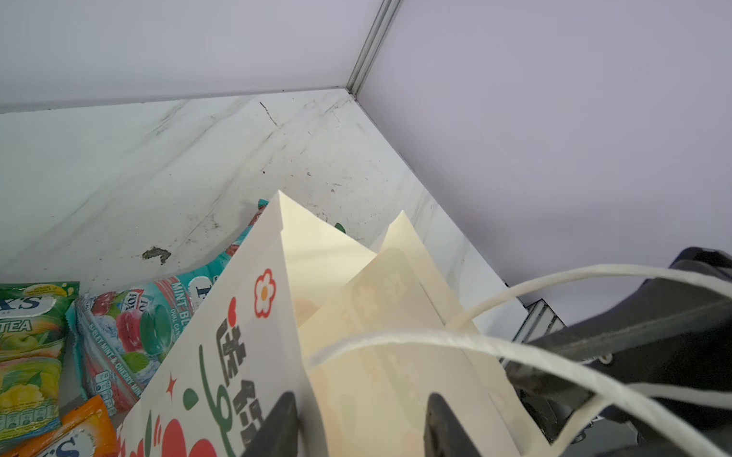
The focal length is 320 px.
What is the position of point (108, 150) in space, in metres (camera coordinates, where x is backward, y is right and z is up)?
(-0.485, -0.387, 0.110)

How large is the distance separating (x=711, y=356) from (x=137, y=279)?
50.8cm

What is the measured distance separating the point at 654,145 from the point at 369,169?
52.7 centimetres

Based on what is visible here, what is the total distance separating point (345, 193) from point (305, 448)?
1.936ft

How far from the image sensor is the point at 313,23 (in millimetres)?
698

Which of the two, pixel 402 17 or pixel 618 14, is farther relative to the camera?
pixel 402 17

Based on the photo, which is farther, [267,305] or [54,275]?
[54,275]

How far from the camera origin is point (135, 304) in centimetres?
36.1

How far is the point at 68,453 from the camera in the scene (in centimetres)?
28.5

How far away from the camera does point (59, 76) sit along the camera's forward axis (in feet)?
1.568

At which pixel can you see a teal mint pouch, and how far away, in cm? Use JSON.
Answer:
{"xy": [137, 338], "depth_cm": 34.7}

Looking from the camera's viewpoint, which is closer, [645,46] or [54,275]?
[54,275]

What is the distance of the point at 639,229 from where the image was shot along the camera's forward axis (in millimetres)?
617

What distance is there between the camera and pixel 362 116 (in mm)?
853

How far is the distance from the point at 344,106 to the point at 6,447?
779 mm

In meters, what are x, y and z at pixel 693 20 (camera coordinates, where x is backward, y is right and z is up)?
(-0.491, 0.497, 0.295)

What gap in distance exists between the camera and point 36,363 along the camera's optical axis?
30.5cm

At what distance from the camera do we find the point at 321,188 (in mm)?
645
